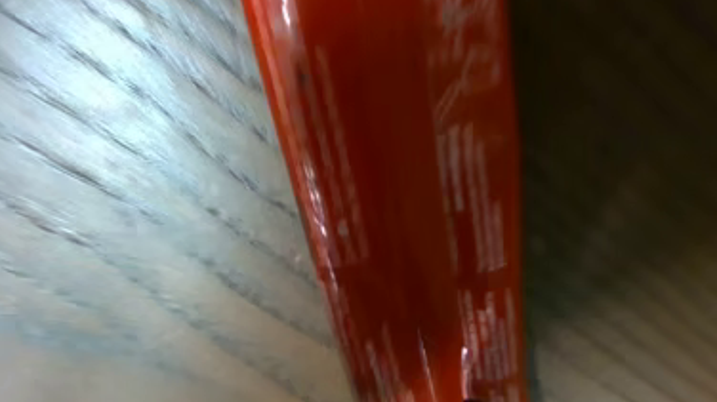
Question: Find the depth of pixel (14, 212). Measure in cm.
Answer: 9.2

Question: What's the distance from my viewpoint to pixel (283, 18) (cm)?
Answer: 7.0

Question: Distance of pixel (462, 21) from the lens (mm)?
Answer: 72

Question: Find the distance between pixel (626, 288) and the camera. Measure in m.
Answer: 0.098

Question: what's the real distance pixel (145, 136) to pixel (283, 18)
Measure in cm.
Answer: 2.8

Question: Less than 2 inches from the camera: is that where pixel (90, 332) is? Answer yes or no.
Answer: no

